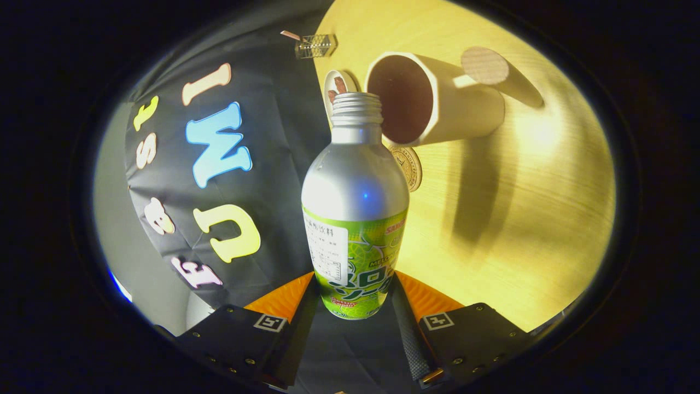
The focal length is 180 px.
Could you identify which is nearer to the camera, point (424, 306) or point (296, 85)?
point (424, 306)

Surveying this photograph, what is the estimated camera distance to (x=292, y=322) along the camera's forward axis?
0.073 m

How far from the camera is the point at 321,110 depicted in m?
0.628

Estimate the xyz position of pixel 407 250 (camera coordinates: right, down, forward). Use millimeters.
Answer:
(125, 129, 411)

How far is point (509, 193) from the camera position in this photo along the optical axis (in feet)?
0.456

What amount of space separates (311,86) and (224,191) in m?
0.625

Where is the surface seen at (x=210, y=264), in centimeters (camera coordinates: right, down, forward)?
(-77.0, 36.7, 66.0)

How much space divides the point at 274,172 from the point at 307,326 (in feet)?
2.228

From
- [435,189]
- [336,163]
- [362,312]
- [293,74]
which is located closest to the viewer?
[336,163]

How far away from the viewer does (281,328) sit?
0.198ft

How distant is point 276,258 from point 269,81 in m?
0.918

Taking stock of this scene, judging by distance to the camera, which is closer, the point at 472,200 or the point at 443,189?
the point at 472,200

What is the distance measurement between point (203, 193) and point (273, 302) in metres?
0.798

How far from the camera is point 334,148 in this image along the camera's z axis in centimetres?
8.5

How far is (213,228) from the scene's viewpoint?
63.0 cm

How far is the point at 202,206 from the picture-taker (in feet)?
1.933

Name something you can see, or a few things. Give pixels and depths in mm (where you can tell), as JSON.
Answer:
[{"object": "round tan disc", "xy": [484, 64]}, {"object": "clear little box", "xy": [316, 45]}, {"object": "wooden table", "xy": [535, 208]}, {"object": "round golden patterned disc", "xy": [410, 166], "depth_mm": 280}, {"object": "small white dish", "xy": [332, 86], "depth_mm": 373}, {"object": "white cup", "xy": [438, 98]}]

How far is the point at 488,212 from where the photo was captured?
0.577 feet
